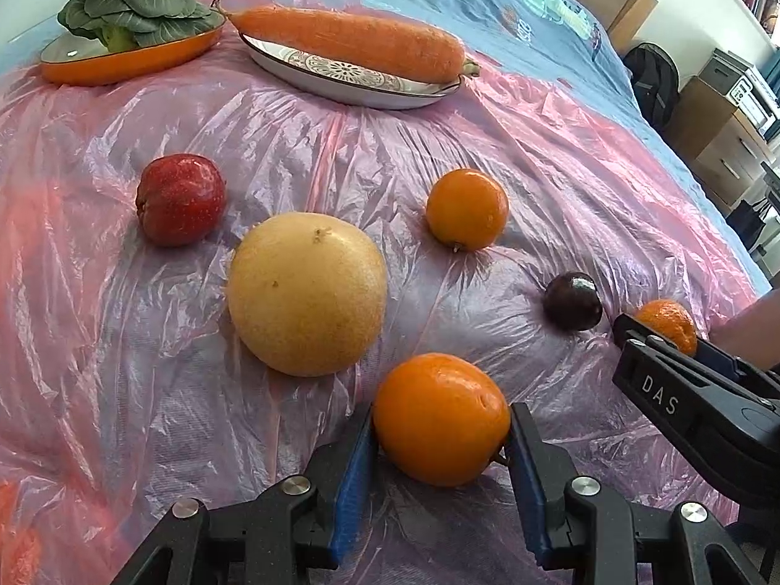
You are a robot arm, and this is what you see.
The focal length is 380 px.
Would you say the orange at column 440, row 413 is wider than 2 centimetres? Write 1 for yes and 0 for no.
1
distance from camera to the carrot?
around 23.8 centimetres
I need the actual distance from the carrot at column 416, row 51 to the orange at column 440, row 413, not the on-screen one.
around 26.9 centimetres
